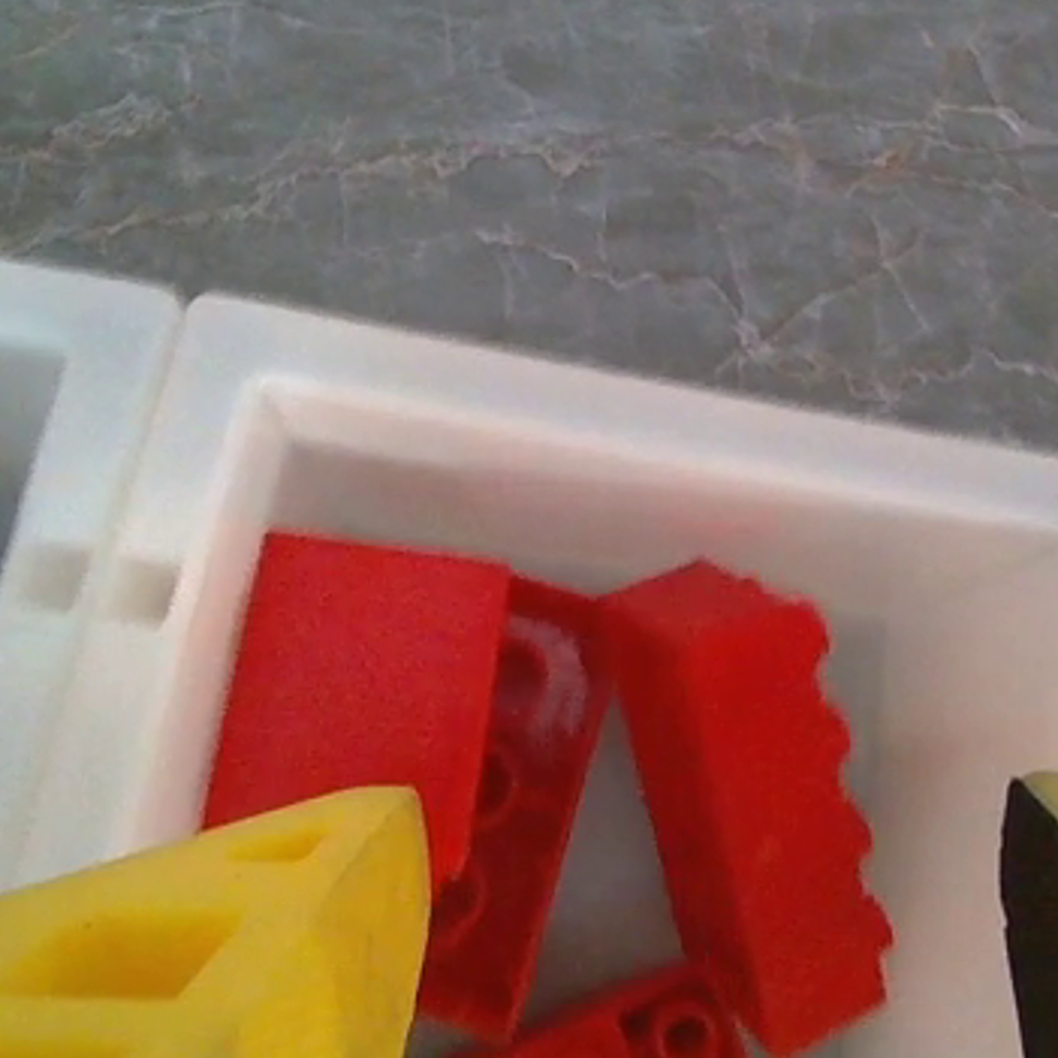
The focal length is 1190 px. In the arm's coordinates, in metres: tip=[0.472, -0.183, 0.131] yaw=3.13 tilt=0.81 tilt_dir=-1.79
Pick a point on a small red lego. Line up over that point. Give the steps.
Small red lego: at (486, 920)
Going straight down, the gripper lands at: (587, 833)
Gap right in the image ≈ -0.014 m
Gap up in the image ≈ -0.012 m
Image right, in the arm's axes = (cos(yaw), sin(yaw)) = (cos(3.13), sin(3.13)) = (-1.000, 0.012)
Image up, in the arm's axes = (-sin(yaw), cos(yaw)) = (-0.012, -1.000)
Move = gap right × image right + gap up × image up = -0.014 × (-1.000, 0.012) + (-0.012) × (-0.012, -1.000) = (0.014, 0.012) m
Goal = tip + move = (0.472, -0.183) + (0.014, 0.012) = (0.486, -0.171) m
Length of the move = √(0.014² + 0.012²) = 0.018 m
Lined up before moving (within 0.02 m)? 0.018 < 0.02, so yes
